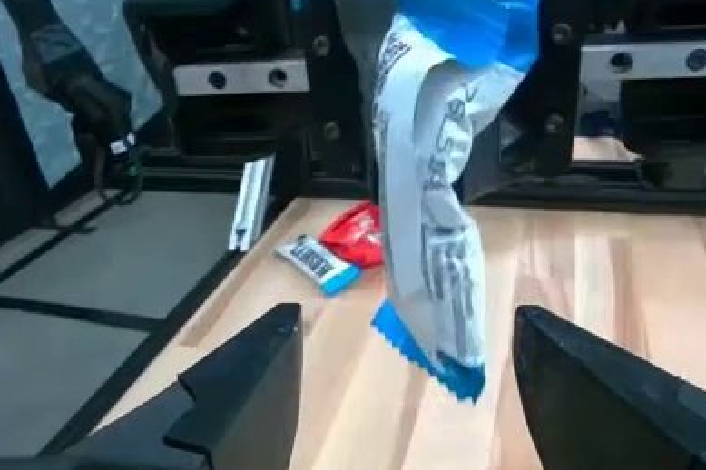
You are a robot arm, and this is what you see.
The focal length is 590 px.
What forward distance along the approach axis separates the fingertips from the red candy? ~36.8 cm.
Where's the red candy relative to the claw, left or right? Left.
